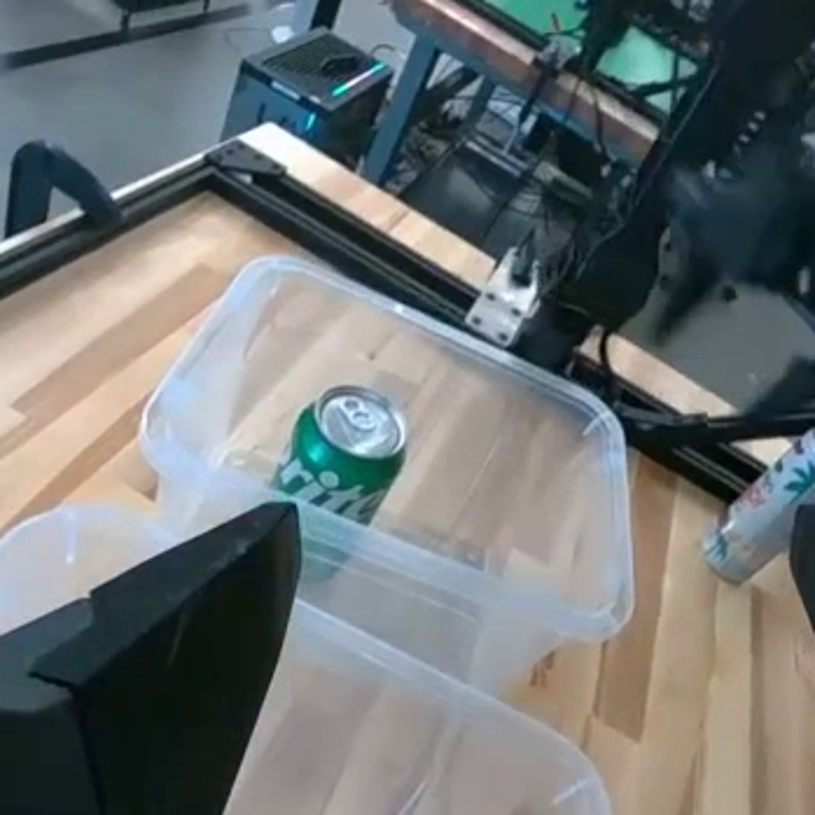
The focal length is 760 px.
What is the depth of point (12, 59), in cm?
227.0
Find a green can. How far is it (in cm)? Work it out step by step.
Pixel: (346, 451)
Edges: (295, 429), (399, 470)
Apparent size = √((399 - 295)² + (470 - 429)²) = 112 px
Real size ≈ 6.2 cm
Distance from the camera = focal length × real size / apparent size = 760 × 6.2 / 112 = 42.1 cm
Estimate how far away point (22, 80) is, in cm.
222.8
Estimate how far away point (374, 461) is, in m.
0.419
